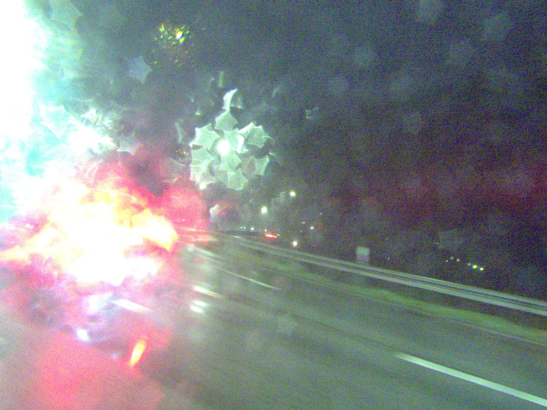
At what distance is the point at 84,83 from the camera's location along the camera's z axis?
3.26 m

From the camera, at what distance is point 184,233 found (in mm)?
24294

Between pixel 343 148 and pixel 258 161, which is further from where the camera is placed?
pixel 258 161

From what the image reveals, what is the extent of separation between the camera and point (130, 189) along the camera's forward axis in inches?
205

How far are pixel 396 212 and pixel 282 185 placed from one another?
30.5 feet

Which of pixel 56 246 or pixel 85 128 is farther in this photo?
pixel 56 246

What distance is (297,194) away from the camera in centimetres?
2854

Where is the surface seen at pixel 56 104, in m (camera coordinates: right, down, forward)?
(-10.55, -4.70, 16.59)

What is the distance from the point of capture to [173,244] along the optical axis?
5.28 meters

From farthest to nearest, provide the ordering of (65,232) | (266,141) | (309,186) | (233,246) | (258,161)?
(258,161)
(266,141)
(309,186)
(233,246)
(65,232)

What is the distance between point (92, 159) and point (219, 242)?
14.7 metres

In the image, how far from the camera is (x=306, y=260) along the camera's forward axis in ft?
36.4

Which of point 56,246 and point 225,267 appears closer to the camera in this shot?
point 56,246

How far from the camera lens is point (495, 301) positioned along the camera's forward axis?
7.61 meters

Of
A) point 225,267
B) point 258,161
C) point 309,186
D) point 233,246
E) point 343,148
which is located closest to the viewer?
point 225,267

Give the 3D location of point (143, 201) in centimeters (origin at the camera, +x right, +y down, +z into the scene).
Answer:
(-204, -6, 531)

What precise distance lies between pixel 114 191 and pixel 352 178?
14.7 m

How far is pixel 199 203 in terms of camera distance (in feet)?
93.0

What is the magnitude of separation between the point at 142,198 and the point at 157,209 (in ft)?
1.14

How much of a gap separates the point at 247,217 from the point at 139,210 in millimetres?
37597

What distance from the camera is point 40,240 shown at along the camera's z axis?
4.96 m

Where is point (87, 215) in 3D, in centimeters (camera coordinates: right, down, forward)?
(-254, 14, 461)

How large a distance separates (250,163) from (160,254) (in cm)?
3190
